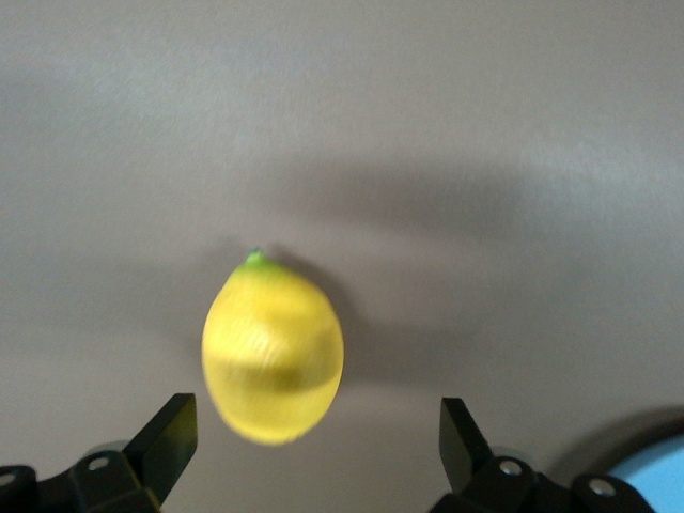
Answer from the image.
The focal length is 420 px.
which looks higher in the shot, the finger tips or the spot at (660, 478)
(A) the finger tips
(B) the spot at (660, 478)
(A)

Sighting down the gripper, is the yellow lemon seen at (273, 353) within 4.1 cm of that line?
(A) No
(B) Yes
(B)

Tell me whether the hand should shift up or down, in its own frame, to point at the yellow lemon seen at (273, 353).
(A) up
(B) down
(A)

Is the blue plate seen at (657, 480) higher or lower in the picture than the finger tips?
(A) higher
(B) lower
(B)

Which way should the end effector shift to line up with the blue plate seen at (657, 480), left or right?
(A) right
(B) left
(A)

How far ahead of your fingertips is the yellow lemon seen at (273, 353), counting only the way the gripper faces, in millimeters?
11 mm

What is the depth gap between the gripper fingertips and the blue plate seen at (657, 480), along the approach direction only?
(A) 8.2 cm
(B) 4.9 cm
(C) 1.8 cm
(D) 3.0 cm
(A)

